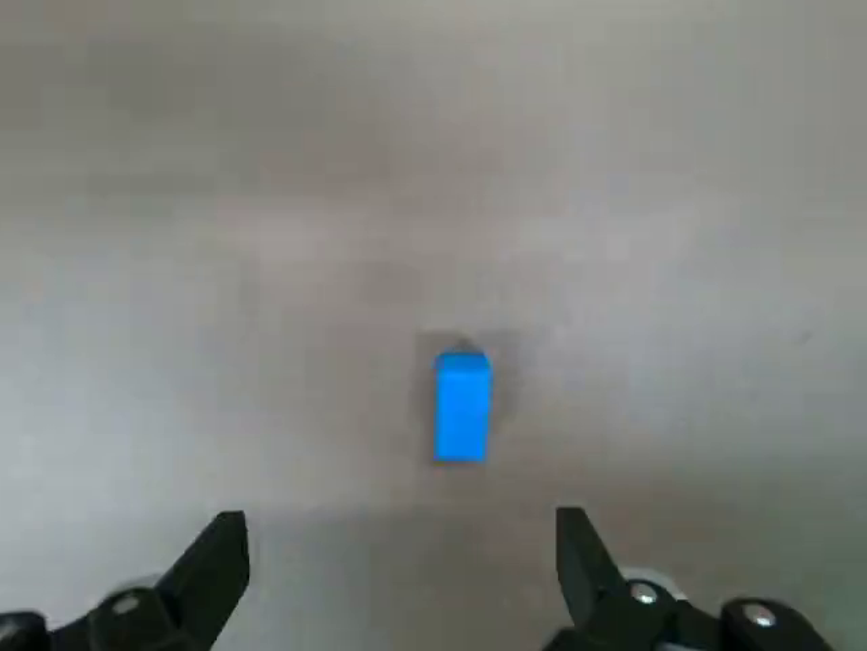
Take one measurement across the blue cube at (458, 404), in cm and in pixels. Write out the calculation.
True size ≈ 2.2 cm
Edges: (435, 404), (491, 405)
Size in the image = sqrt((491 - 435)^2 + (405 - 404)^2) = 56 px
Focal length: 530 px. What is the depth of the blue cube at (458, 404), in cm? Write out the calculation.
Depth = focal length * true size / size in the image = 530 * 2.2 / 56 = 20.8 cm
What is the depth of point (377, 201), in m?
0.206
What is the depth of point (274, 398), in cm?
22.9
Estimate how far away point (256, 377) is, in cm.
22.6
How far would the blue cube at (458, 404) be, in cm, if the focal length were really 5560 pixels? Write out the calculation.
Depth = focal length * true size / size in the image = 5560 * 2.2 / 56 = 218.4 cm
